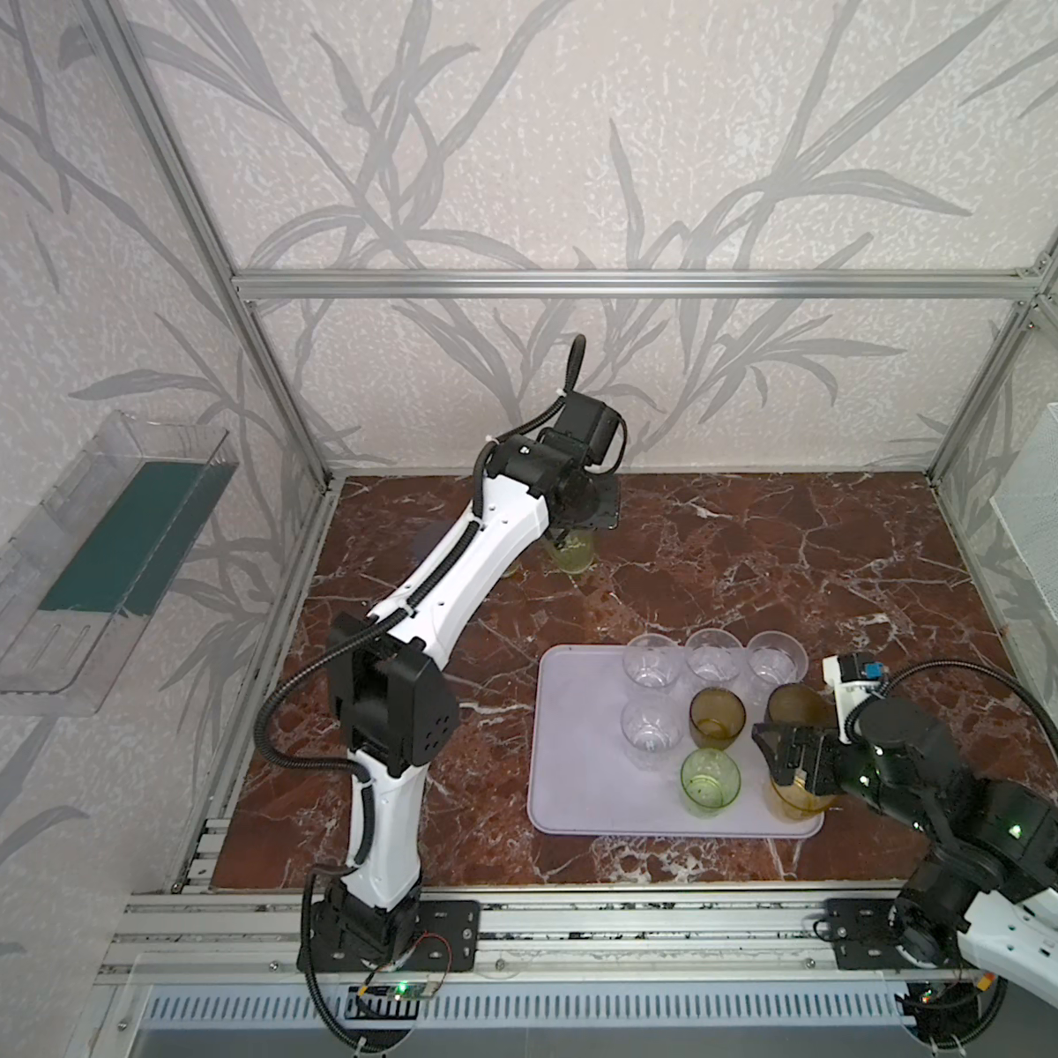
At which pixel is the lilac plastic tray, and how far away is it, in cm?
(607, 751), 89.3 cm
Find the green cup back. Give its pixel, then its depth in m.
(708, 776), 0.865 m
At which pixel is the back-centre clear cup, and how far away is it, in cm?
(714, 656), 93.6 cm
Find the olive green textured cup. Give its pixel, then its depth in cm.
(715, 718), 90.6 cm
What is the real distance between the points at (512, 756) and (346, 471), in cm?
68.6
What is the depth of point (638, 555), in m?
1.127
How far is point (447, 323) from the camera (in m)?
1.042
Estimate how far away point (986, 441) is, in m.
1.156
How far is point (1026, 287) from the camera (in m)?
0.965
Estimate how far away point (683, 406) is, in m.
1.178
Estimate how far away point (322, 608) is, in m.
1.051
